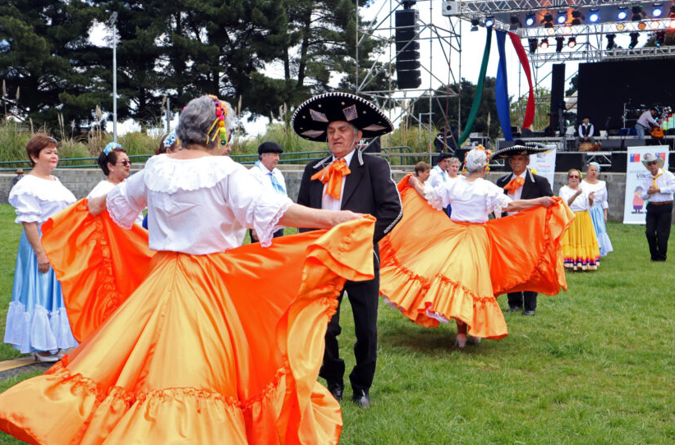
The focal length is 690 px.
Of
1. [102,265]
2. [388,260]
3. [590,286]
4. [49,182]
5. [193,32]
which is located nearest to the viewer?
[102,265]

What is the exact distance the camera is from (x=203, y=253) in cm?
338

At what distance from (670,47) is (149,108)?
22.1m

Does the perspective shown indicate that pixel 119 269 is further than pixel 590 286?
No

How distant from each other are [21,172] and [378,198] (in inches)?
573

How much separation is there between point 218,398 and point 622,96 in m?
27.2

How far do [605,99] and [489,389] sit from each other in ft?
80.7

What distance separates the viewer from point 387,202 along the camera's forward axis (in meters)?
4.90

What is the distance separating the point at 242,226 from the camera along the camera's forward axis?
3.51m

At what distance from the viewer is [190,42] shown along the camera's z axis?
3087 centimetres

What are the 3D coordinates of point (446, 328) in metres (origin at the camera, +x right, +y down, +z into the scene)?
(1.20, 1.18, 7.65)

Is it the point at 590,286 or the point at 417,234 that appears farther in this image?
the point at 590,286

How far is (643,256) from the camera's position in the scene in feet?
43.5

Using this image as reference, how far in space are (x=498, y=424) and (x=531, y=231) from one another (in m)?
2.80

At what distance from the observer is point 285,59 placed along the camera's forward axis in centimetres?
3311

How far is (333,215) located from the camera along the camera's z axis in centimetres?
351

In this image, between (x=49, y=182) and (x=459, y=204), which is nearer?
(x=49, y=182)

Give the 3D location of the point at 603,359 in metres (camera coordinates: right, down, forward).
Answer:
(2.45, 1.26, 6.40)

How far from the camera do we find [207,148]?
347cm

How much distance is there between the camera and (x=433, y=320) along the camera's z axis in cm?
640

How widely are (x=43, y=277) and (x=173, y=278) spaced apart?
10.7ft

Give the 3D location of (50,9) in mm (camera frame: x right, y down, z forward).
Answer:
(-13912, -10329, 33350)

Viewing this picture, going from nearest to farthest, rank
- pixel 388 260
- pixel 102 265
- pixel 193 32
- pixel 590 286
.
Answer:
pixel 102 265 < pixel 388 260 < pixel 590 286 < pixel 193 32
